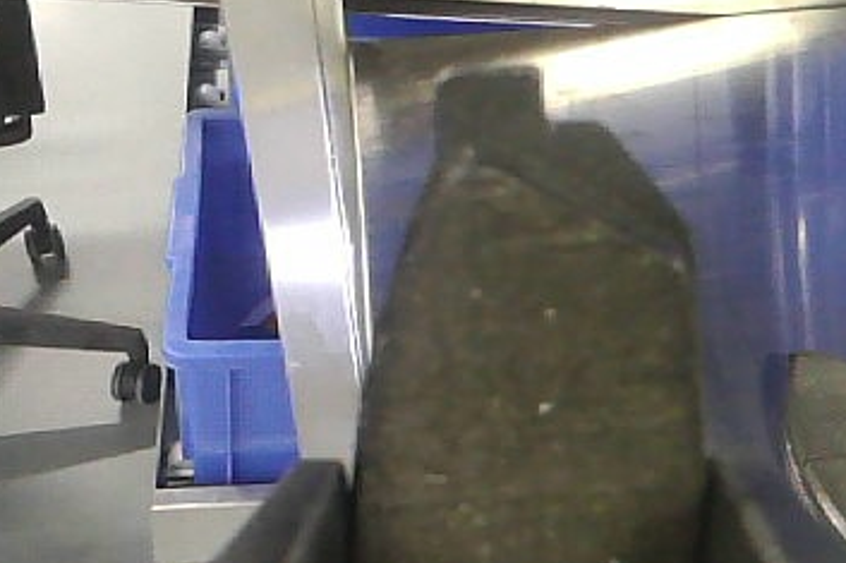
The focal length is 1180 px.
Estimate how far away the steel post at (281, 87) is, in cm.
64.7
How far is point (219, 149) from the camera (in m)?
1.116
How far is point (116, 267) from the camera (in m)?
1.699
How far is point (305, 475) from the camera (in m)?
0.110
